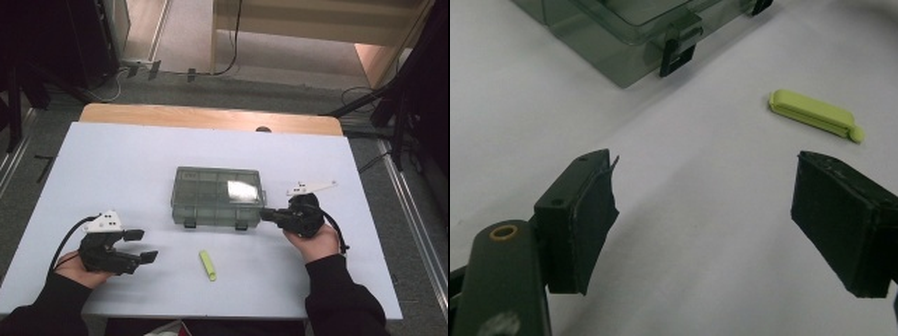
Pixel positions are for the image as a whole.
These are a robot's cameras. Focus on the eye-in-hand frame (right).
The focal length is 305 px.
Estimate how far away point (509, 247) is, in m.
0.063
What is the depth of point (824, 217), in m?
0.082
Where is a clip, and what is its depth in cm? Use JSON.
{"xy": [816, 117], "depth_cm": 18.8}
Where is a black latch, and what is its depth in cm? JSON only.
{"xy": [677, 54], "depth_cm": 16.7}
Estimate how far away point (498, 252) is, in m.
0.061
